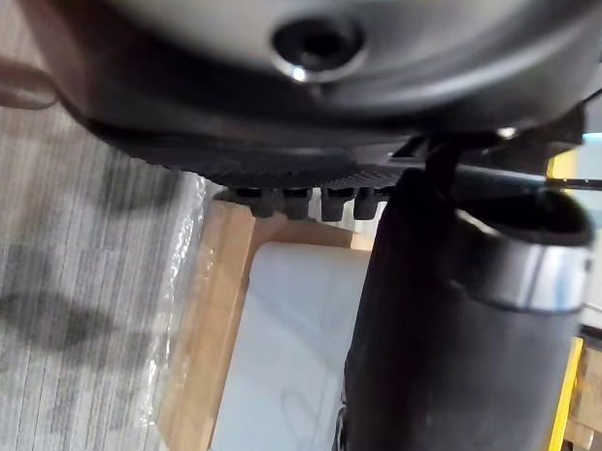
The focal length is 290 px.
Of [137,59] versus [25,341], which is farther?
[25,341]

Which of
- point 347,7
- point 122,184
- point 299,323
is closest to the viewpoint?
point 347,7

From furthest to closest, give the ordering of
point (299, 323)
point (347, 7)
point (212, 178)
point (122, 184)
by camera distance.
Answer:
point (122, 184), point (299, 323), point (212, 178), point (347, 7)

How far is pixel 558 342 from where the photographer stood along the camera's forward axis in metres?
0.043

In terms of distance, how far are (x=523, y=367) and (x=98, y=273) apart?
71.9 centimetres

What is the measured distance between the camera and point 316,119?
0.048 m

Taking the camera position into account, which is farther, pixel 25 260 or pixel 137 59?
pixel 25 260

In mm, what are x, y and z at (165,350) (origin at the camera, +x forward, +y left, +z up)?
(716, 332, -308)

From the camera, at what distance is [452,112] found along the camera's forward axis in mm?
44

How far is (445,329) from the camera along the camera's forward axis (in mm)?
47

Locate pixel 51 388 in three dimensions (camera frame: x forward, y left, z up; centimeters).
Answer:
(57.8, 49.4, -32.4)

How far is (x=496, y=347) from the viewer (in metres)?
0.044

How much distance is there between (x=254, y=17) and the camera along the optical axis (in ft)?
0.124

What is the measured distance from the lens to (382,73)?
4.1 centimetres

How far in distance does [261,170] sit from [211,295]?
0.662 m

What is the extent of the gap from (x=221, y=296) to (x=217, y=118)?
64.0 centimetres

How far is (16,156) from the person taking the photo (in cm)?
50.9

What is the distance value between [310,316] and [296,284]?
0.059 metres

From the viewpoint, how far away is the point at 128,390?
0.673 metres

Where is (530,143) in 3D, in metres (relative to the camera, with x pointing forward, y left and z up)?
(0.048, -0.039, 0.014)

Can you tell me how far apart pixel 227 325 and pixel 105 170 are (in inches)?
15.42

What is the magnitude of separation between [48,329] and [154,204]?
1.010 feet

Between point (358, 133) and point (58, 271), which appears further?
point (58, 271)
